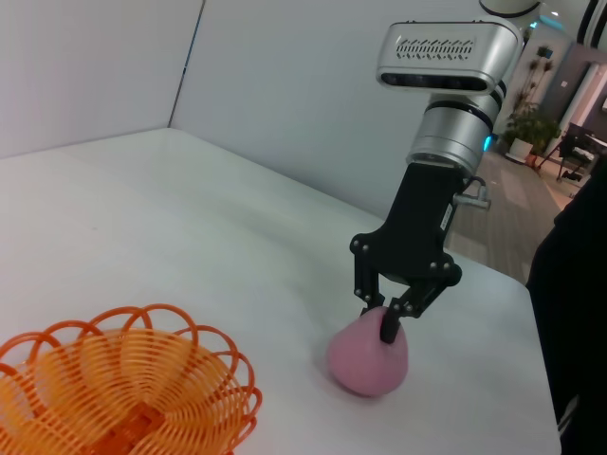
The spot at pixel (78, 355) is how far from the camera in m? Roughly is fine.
About 0.31 metres
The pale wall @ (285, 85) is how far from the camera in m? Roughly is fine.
About 0.85 metres
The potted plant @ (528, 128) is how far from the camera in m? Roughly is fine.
About 4.28 metres
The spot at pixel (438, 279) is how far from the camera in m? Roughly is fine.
About 0.39 metres
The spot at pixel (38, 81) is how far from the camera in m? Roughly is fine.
About 0.58 metres
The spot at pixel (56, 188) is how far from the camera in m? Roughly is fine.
About 0.57 metres
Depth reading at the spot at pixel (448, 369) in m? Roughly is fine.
About 0.52 metres
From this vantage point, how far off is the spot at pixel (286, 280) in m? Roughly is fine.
About 0.57 metres
